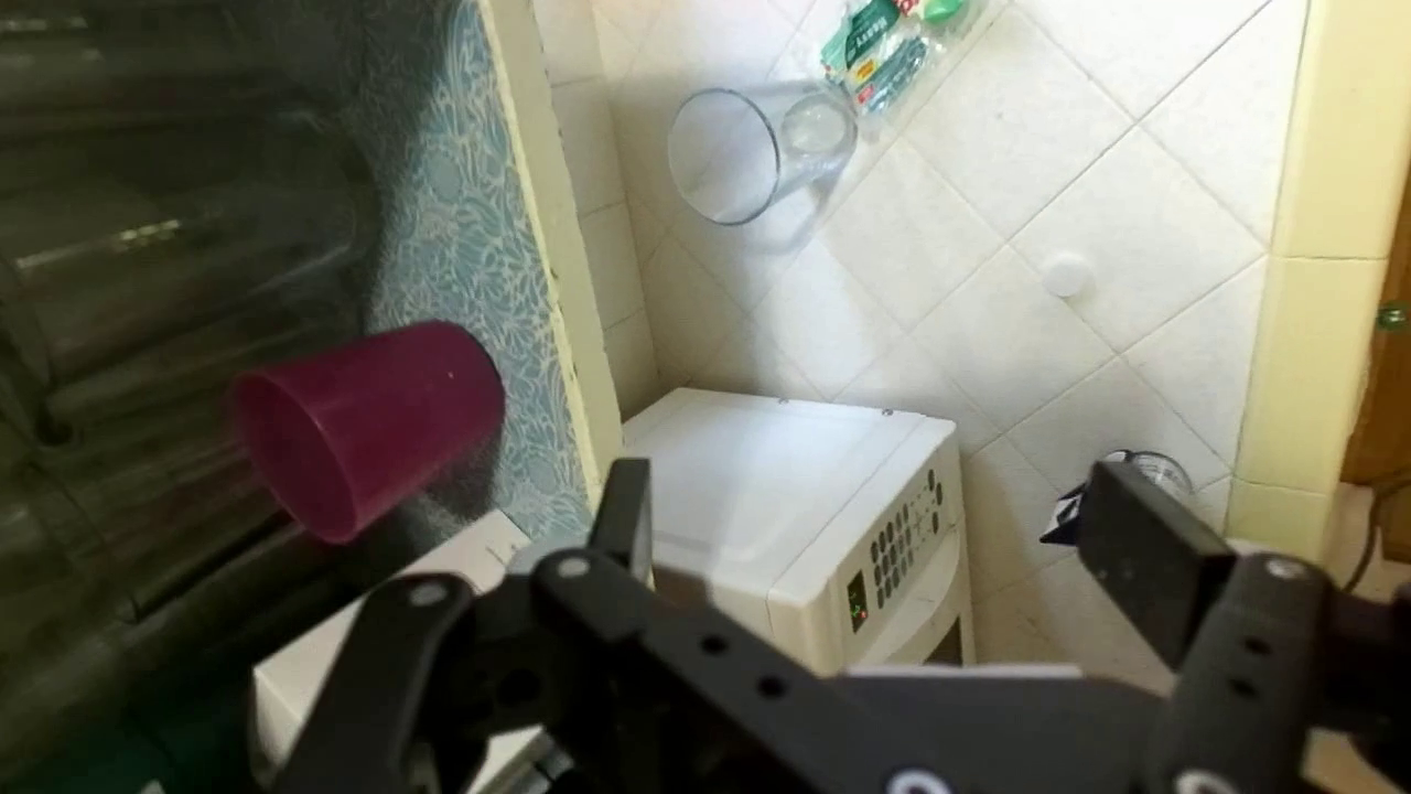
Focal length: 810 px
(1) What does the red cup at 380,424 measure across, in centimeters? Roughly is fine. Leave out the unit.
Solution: 7
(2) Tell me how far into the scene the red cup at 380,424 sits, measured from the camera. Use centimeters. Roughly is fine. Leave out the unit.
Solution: 30
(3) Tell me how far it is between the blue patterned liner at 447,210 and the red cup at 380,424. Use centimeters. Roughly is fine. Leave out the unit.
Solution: 9
